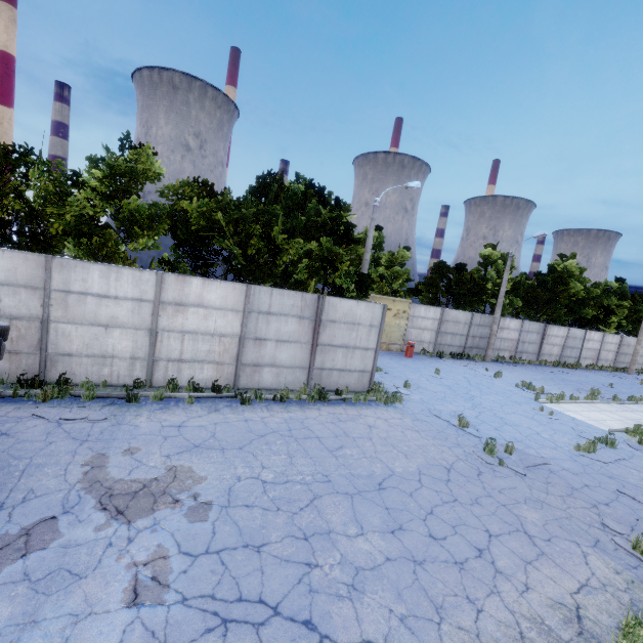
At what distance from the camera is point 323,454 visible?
8.28 m

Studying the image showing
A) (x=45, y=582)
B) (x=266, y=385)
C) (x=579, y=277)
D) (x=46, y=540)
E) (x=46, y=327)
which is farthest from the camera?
(x=579, y=277)

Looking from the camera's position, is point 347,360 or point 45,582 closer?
point 45,582

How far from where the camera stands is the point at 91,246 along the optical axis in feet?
33.8

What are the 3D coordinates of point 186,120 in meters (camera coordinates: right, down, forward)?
(-30.49, -45.57, 74.08)

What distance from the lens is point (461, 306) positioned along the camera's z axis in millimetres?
28763

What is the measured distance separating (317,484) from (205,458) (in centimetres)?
256

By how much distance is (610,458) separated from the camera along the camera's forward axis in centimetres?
1090

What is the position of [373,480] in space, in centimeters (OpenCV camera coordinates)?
(118, 363, 748)

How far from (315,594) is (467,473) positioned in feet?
18.0

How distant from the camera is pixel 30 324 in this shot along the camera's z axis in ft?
30.2

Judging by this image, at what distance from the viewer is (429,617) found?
177 inches

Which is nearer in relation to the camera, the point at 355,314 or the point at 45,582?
the point at 45,582

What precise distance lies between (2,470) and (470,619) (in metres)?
8.06

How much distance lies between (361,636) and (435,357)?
22036 mm

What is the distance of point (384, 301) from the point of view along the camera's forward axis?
23.3m

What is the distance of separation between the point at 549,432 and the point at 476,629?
10415 mm

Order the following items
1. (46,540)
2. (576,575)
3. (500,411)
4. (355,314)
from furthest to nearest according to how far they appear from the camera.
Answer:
(500,411), (355,314), (576,575), (46,540)

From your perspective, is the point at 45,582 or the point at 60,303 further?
the point at 60,303

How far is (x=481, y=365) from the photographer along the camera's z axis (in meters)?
24.5

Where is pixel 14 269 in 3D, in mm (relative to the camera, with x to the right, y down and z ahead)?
(-8297, -1397, 8887)

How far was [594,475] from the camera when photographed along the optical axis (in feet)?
31.3

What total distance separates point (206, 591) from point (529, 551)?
5.67m
